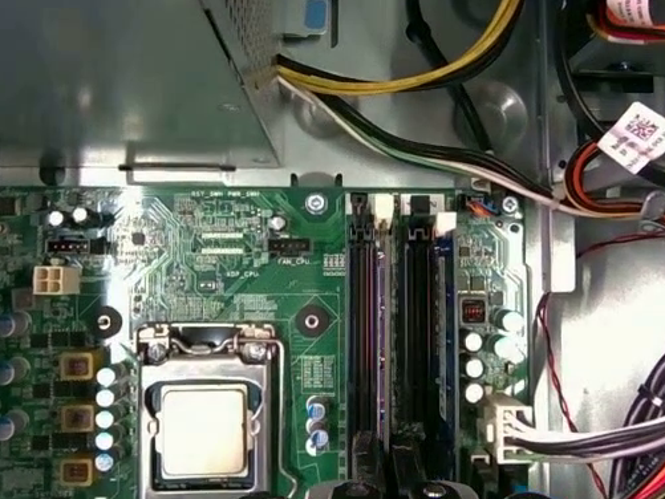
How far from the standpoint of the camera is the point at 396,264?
0.187m

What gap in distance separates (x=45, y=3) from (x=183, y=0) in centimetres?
2.1

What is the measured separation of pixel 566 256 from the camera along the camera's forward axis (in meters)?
0.201

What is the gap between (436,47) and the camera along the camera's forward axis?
20.8 centimetres

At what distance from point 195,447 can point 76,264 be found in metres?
0.079

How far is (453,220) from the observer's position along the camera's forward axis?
17.6 centimetres

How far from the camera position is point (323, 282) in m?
0.195

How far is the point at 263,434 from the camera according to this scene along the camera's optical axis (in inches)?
7.39

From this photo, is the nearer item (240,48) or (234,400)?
(240,48)

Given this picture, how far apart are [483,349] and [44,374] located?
15.9cm

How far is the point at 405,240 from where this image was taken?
0.186 meters

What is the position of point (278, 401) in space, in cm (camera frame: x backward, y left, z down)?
(-19.1, 2.0, 5.5)

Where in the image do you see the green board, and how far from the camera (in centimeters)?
(238, 256), 19.6 centimeters

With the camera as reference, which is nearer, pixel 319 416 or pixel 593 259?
pixel 319 416

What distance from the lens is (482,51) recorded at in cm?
15.2

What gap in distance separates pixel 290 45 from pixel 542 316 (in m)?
0.147

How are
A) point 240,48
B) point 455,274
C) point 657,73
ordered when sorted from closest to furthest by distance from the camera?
point 240,48 < point 455,274 < point 657,73

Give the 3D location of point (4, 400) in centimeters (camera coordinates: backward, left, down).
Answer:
(-19.3, 11.8, 5.4)

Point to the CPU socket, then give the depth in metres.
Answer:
(203, 433), 0.187 metres

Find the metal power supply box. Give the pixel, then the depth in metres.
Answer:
(78, 43), 0.094 metres
